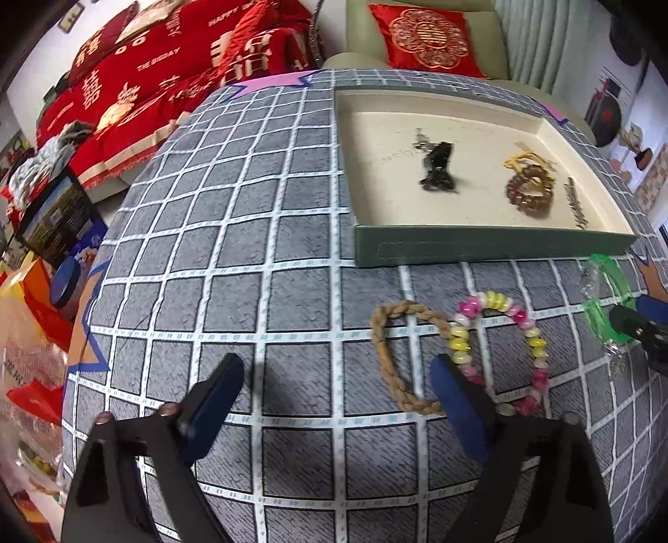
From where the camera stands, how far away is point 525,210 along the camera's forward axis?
15.9 centimetres

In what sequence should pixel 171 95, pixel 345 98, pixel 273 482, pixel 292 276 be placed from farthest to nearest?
pixel 171 95 > pixel 345 98 > pixel 292 276 > pixel 273 482

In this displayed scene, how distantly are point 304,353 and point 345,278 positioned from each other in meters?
0.046

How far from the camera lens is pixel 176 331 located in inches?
5.21

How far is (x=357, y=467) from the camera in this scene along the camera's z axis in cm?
9.7

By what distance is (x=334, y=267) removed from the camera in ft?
0.479

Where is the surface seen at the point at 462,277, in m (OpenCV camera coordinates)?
(0.074, -0.005, 0.138)

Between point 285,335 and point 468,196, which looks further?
point 468,196

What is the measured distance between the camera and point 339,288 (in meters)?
0.140

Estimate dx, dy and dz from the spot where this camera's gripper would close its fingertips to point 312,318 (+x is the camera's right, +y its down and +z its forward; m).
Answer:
(-0.013, -0.018, 0.002)

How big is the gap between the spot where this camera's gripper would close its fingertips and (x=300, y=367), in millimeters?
20

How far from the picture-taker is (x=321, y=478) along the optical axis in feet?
0.312

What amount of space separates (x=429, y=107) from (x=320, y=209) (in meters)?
0.201

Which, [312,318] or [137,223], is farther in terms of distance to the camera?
[137,223]

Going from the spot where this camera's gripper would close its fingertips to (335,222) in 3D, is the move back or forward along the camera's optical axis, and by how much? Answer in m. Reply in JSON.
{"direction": "forward", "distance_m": 0.031}

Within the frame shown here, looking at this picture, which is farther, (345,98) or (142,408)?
(345,98)

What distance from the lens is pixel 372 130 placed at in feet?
0.705

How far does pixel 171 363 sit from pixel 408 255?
0.148 meters

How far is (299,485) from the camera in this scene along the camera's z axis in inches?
3.67

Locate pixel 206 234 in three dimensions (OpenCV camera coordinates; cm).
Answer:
(-9.4, -3.7, 16.6)

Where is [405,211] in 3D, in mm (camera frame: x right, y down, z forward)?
(45, -49, 161)

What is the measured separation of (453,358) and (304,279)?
89 millimetres

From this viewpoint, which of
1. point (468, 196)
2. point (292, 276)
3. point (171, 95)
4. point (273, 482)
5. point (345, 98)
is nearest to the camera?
point (273, 482)

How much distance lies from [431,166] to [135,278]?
23.4 cm

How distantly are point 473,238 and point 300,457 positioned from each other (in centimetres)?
14.0

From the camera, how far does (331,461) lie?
0.324ft

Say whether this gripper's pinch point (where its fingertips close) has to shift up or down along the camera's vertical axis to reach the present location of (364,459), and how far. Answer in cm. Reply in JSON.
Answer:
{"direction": "down", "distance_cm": 4.5}
